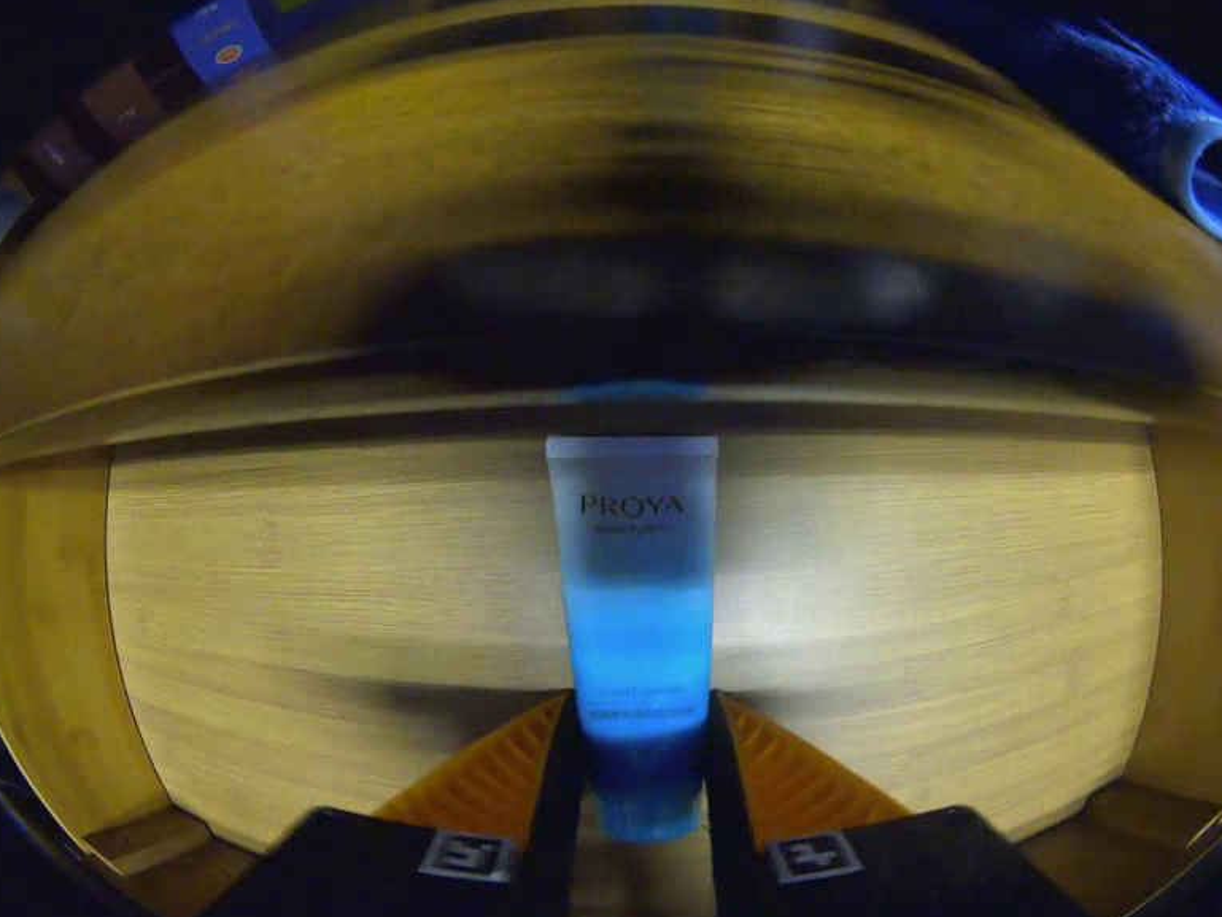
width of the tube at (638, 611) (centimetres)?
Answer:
3.2
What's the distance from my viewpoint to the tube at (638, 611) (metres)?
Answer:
0.108
